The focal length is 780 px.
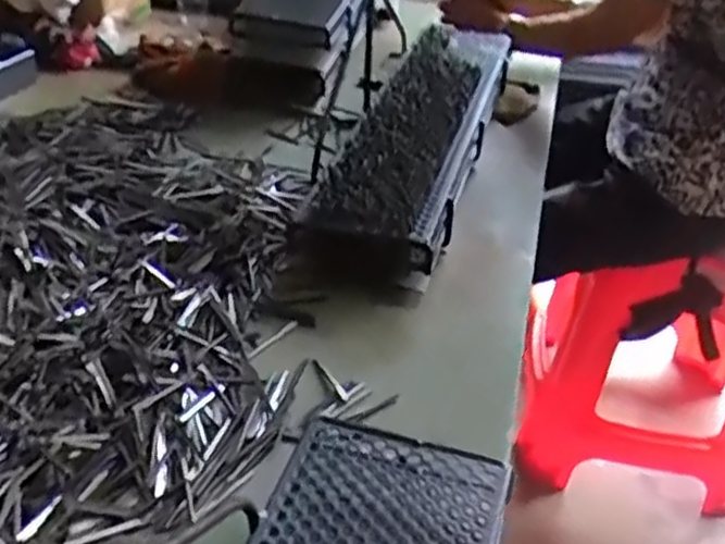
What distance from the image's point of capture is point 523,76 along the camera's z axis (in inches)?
47.81

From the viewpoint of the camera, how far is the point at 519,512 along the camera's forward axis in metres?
1.269

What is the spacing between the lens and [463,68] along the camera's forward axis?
1104mm

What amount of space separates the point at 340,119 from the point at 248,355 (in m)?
0.513

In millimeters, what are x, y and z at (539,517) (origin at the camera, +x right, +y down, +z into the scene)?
(283, 391, 1241)

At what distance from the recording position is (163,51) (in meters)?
1.223

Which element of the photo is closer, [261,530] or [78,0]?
[261,530]

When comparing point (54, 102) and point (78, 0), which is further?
point (78, 0)

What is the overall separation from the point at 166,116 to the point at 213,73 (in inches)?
6.06

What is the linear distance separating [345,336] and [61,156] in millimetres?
448

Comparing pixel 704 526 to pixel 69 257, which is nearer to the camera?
pixel 69 257

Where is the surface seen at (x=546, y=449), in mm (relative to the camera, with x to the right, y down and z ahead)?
(327, 316, 1383)

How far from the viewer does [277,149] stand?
42.27 inches

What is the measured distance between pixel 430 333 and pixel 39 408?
0.369m

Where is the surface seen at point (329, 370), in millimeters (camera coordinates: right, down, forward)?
(-30, 91, 723)

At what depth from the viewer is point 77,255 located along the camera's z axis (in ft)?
2.475

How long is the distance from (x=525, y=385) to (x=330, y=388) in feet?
2.414

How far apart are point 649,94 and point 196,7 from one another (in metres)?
0.809

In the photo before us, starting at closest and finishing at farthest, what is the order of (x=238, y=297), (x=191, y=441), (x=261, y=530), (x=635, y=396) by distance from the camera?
(x=261, y=530), (x=191, y=441), (x=238, y=297), (x=635, y=396)

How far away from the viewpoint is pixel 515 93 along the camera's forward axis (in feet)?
4.024

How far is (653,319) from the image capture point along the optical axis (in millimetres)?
1223

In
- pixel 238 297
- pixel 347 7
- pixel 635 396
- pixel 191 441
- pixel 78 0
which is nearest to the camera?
pixel 191 441

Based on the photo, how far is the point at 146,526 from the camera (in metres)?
0.554
